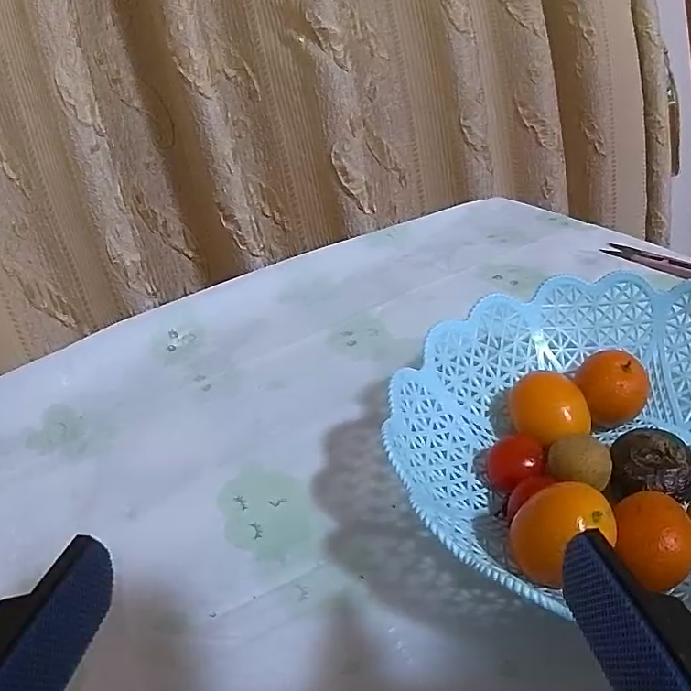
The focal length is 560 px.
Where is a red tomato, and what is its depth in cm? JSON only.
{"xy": [517, 457], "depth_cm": 23.1}
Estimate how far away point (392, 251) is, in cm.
49.9
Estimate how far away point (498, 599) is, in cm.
20.2
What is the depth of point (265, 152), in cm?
69.6
